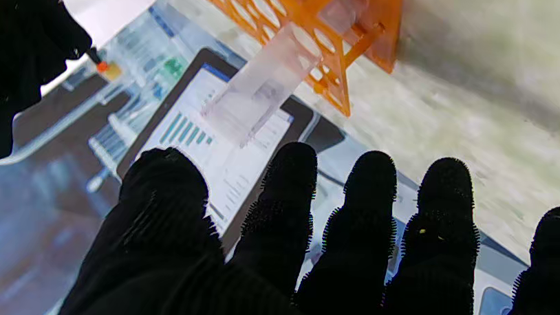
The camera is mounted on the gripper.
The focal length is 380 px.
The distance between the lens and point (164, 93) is 0.962 metres.
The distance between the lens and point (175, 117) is 0.920 metres.
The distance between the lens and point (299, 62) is 0.212 metres.
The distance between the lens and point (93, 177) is 0.899 metres.
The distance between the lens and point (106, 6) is 1.341 metres.
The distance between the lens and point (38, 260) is 0.836 metres.
